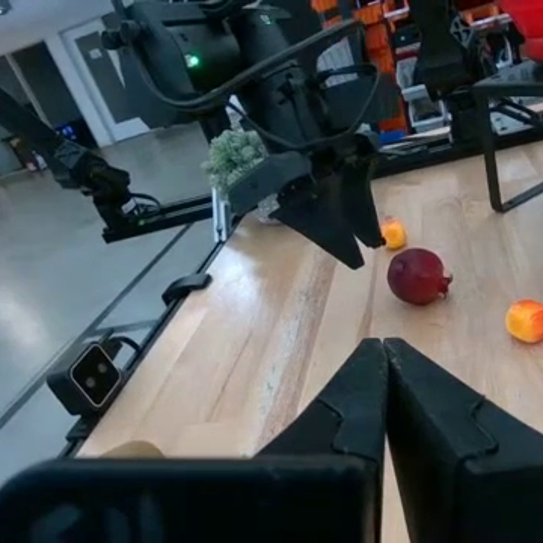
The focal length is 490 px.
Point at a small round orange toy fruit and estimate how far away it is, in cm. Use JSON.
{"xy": [530, 314], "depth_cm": 33.3}
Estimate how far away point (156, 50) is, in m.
0.30
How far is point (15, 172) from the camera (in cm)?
540.2
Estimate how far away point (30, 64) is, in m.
4.76
